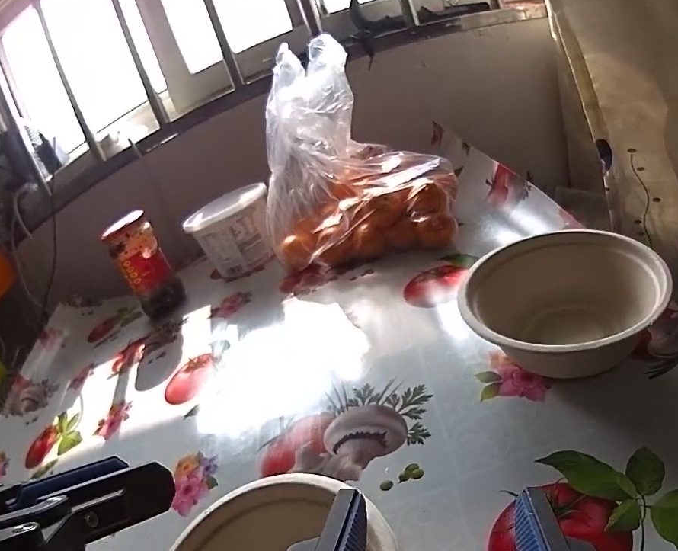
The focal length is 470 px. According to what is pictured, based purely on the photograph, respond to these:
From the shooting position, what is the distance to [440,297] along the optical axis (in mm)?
378

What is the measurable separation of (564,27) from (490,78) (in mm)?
236

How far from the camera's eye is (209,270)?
0.676 meters

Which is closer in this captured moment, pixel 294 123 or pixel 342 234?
pixel 294 123

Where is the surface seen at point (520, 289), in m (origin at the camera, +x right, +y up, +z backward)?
(0.124, -0.007, -0.303)

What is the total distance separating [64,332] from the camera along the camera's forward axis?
0.696 meters

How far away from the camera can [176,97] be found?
758 mm

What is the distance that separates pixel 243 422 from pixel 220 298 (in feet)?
0.819

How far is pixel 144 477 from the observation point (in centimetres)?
14.1

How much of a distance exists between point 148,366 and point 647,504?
489 mm

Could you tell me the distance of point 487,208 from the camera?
48.5 centimetres

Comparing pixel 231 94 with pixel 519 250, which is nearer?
pixel 519 250

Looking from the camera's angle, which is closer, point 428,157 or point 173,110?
point 428,157

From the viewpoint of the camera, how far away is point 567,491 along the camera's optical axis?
0.617ft

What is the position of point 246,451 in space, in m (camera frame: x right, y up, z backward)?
(-0.069, -0.120, -0.309)

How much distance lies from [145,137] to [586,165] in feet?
2.375

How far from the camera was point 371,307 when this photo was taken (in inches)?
16.02
